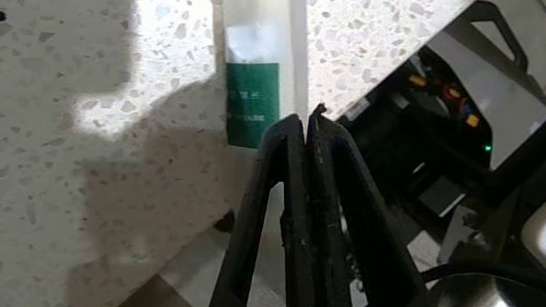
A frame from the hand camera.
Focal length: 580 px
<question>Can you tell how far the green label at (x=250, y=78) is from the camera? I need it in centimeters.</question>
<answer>18.4 centimeters.</answer>
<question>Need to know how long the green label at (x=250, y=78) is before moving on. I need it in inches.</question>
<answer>1.1 inches.</answer>
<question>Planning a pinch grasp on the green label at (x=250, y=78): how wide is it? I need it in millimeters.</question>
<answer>17 millimeters.</answer>
